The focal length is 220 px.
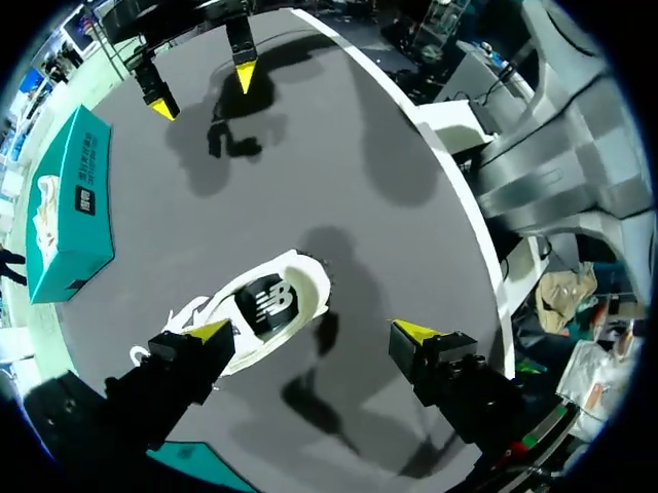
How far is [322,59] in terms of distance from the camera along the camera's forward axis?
343mm

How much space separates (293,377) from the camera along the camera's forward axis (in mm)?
270

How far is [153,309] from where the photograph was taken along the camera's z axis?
0.264 m

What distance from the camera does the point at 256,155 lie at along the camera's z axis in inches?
11.95

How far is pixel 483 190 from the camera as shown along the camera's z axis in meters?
0.524

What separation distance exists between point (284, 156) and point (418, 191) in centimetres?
21.7

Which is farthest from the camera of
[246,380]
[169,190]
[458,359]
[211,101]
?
[211,101]

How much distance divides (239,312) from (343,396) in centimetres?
21.4

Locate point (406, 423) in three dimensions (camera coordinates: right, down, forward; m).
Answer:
(0.150, 0.317, 0.268)

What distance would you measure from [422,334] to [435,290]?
10.17 inches

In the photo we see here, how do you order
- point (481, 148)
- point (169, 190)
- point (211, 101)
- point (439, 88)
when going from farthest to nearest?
point (439, 88)
point (481, 148)
point (211, 101)
point (169, 190)

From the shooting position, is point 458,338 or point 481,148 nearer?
point 458,338

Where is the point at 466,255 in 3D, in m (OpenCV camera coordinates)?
(0.244, 0.016, 0.311)

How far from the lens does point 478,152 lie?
58.1cm

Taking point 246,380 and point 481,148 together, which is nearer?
point 246,380

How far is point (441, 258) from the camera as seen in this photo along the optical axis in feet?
1.005

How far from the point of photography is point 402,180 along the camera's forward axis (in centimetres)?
31.7

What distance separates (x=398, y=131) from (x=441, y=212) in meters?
0.158

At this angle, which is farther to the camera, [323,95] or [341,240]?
[323,95]

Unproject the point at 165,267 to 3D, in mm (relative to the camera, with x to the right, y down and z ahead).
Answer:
(-244, 33, 274)

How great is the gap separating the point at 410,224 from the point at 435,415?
36.1 cm

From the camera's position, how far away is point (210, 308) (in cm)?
18.9

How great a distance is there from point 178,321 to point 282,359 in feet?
0.499
